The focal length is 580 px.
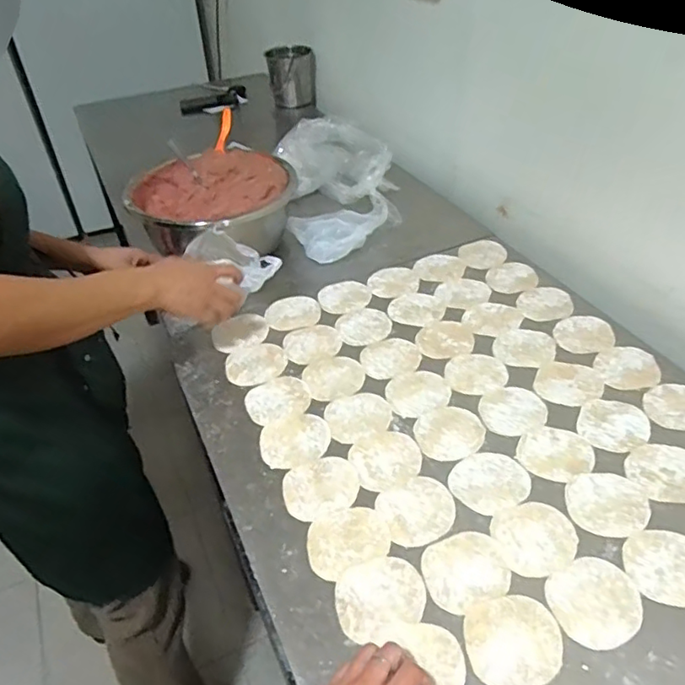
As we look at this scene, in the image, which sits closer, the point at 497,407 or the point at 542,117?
the point at 497,407

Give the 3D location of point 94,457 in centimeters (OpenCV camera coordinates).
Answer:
(-34.3, 15.9, 79.4)

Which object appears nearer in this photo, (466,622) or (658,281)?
(466,622)

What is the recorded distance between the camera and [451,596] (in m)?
0.544

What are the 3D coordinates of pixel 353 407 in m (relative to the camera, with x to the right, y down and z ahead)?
(0.013, 0.083, 0.729)

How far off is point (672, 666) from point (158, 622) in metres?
0.707

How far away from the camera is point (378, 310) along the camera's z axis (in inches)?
34.39

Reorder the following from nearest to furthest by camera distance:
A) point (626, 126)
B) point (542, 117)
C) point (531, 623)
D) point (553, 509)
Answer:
point (531, 623), point (553, 509), point (626, 126), point (542, 117)

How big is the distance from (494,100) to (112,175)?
1193 mm

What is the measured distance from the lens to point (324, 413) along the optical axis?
0.722 m

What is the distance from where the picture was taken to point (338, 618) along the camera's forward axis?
531 mm

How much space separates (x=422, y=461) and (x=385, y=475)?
4.7 centimetres

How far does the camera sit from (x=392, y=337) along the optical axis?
0.830 meters

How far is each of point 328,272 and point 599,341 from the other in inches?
16.79

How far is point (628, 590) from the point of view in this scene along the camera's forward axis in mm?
537

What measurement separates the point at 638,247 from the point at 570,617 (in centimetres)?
56.6

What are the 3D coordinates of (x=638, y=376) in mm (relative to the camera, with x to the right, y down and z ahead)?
(384, 44, 748)

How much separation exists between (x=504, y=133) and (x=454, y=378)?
1.820ft

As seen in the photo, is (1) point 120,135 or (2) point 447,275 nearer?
(2) point 447,275

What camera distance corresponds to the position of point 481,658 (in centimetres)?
50.1

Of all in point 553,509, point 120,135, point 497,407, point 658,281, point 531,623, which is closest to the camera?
point 531,623

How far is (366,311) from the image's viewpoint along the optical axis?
873 millimetres

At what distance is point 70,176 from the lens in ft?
7.408
